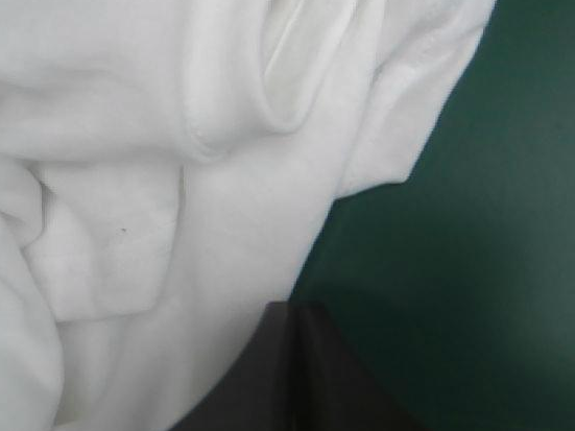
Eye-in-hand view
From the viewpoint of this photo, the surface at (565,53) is 0.12 m away.
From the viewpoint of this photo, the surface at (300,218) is 0.12 m away.
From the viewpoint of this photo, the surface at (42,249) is 0.14 m away.
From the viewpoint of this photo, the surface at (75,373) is 0.14 m away.
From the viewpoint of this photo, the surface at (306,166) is 0.12 m away.
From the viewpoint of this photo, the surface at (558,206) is 0.12 m away.
